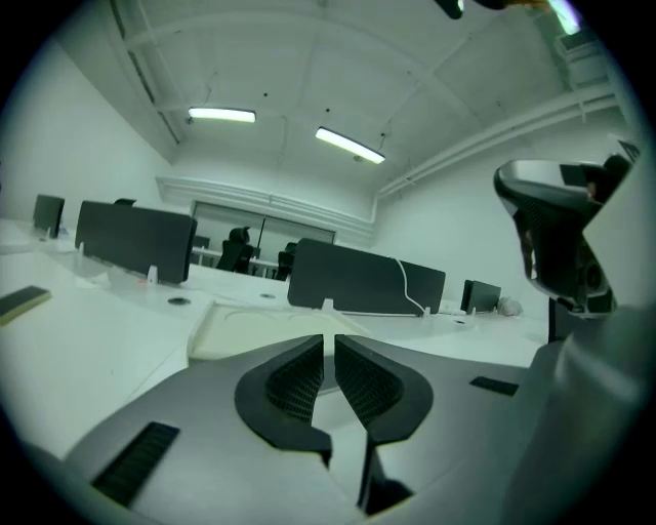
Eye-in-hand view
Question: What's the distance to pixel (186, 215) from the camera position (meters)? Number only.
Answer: 0.386

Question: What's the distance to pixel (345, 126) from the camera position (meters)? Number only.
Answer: 2.162

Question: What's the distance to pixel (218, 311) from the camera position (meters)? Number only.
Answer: 0.201

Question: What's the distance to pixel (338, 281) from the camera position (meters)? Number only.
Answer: 0.548

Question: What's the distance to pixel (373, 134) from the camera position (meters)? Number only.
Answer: 2.216

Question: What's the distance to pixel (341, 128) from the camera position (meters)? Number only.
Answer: 2.220

